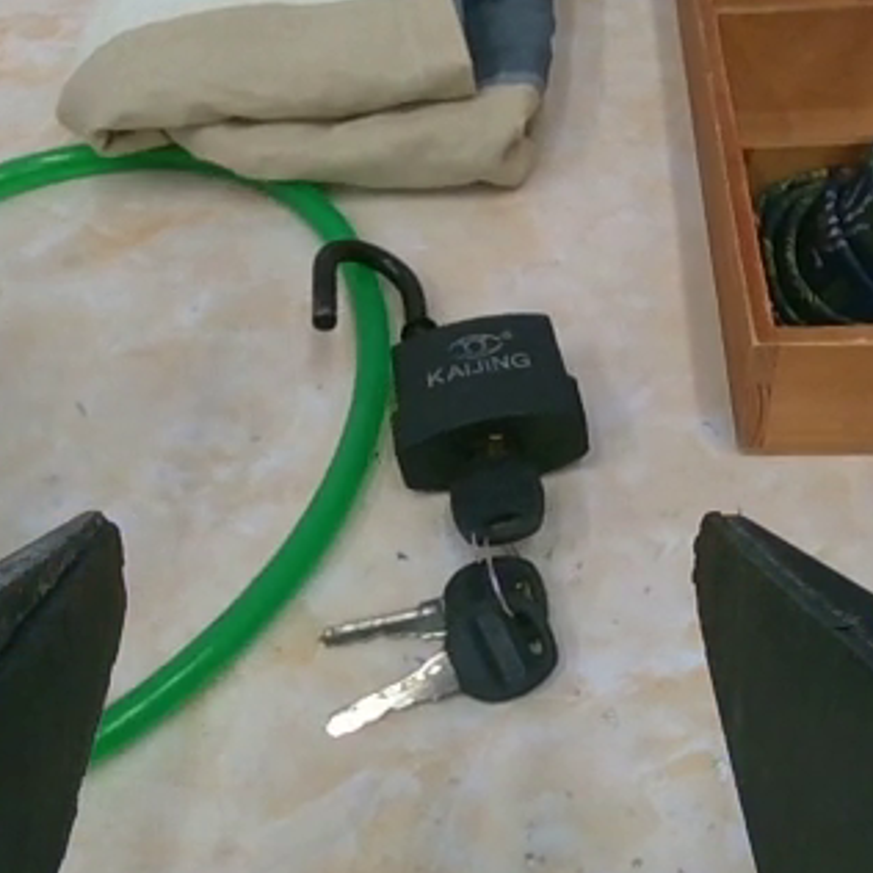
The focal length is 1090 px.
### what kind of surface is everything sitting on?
a pale, marble-patterned surface

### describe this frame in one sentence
An open black padlock with keys lies by a curved green tube, with folded fabric behind it, a wooden box at the right and dark gripper fingers at both sides.

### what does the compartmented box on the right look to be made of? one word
Wood

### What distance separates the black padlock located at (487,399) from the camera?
Around 317 mm.

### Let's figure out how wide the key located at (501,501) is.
I'd estimate 26 mm.

